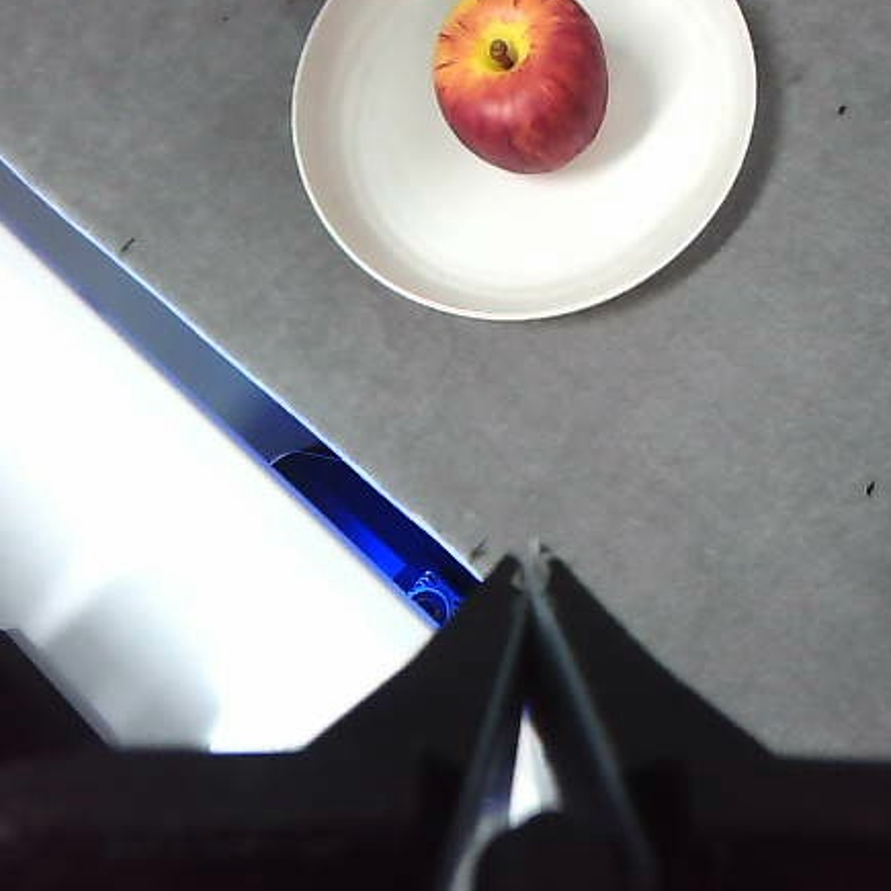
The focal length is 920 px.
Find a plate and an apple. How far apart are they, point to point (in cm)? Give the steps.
Plate: at (468, 236), depth ≈ 40.8 cm
Apple: at (517, 52), depth ≈ 36.1 cm
Gap across the image ≈ 6.8 cm
Depth gap = 40.8 - 36.1 = 4.7 cm
Straight-line distance = sqrt(gap across the image^2 + depth gap^2) = sqrt(6.8^2 + 4.7^2) = 8.3 cm
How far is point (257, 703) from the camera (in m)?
0.385
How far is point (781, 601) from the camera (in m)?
0.369
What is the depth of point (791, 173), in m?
0.403
